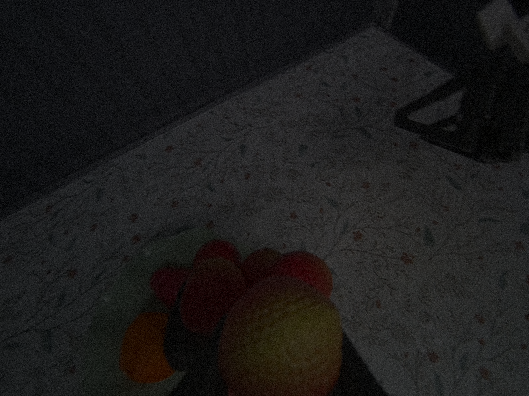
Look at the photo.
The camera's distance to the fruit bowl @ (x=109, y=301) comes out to 0.291 m.
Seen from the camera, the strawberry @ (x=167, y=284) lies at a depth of 0.296 m.
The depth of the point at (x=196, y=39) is 0.435 m.
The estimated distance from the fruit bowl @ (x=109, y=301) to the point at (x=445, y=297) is 0.445 m.
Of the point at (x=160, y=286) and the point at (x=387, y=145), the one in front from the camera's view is the point at (x=160, y=286).
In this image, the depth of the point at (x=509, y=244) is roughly 0.313 m.
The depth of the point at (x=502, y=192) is 0.347 m.
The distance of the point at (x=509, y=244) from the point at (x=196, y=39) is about 0.621 m.
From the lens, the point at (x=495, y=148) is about 0.205 m away.
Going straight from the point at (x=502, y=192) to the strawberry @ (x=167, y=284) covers 0.534 m.
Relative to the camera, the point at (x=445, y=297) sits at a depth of 0.294 m.
